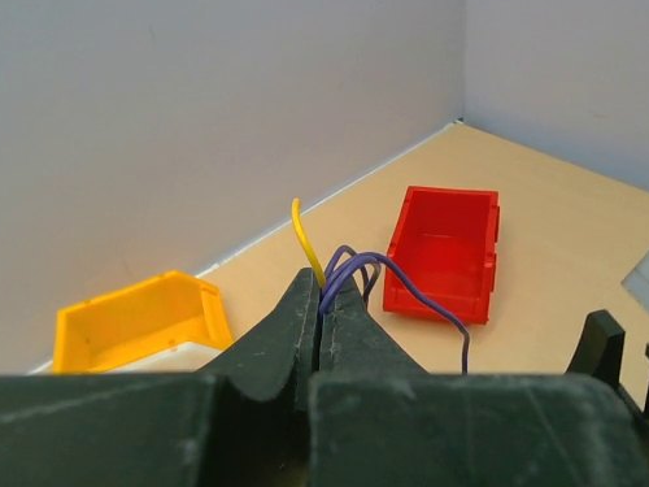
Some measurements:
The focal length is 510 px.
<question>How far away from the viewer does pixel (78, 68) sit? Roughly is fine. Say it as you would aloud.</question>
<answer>Fifty-two centimetres.</answer>
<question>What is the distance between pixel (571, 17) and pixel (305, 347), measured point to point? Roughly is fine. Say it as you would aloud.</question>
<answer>Eighty-one centimetres.</answer>
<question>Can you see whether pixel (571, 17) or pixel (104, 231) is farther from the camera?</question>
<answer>Pixel (571, 17).</answer>
